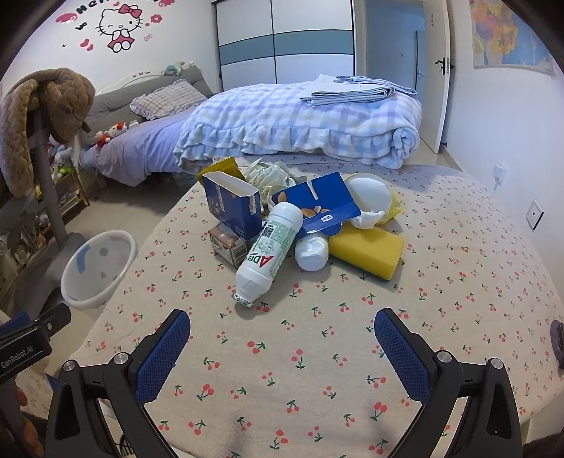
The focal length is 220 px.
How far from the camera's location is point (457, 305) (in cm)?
19.4

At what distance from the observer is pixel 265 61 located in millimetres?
2044

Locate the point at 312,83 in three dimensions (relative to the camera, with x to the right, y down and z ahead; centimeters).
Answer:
(8.7, -43.5, 54.6)

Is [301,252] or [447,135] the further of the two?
[447,135]

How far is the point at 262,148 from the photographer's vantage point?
51.2cm

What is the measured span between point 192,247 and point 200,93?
6.817ft

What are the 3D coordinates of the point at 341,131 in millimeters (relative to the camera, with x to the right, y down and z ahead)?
(127, -214, 432)

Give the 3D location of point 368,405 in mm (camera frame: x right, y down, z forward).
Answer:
(73, 146, 130)

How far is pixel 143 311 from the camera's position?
0.214 metres

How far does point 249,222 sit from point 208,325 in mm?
118

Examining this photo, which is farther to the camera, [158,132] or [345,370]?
[158,132]

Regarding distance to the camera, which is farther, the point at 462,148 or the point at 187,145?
the point at 462,148

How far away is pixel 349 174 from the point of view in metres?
0.464

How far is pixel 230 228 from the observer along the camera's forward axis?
0.881 feet

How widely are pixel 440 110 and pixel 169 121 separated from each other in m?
2.208

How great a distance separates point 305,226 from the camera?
0.255 metres

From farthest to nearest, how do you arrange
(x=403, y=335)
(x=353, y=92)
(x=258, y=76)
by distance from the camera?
(x=258, y=76)
(x=353, y=92)
(x=403, y=335)

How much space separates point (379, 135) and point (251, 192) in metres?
0.341

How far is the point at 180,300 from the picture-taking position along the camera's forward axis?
23.0 cm

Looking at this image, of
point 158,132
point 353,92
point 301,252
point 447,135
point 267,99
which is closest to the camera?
point 301,252

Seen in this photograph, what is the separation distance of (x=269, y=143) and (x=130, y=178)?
3.200ft

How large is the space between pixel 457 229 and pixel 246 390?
0.404 metres

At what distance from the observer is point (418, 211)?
0.347 metres
